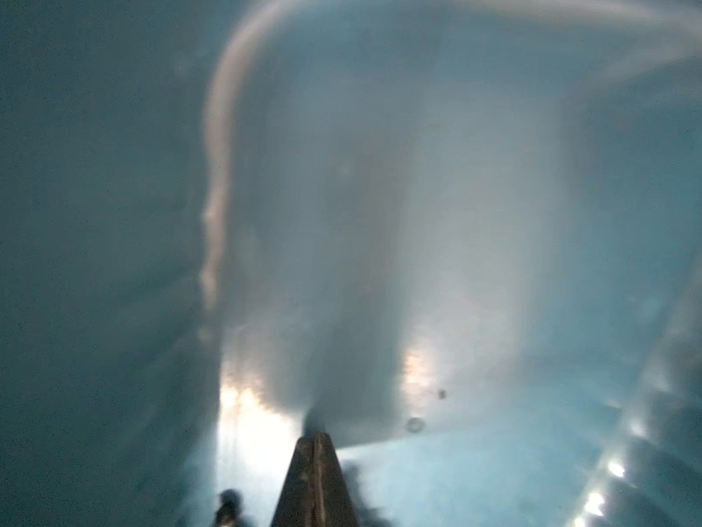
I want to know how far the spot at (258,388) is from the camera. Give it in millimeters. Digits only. 91
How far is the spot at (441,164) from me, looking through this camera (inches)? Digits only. 3.3
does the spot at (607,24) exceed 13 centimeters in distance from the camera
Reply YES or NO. NO.
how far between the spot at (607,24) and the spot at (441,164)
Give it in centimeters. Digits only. 4.3
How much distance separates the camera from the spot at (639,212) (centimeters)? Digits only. 9.0
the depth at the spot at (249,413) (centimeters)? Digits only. 9.2
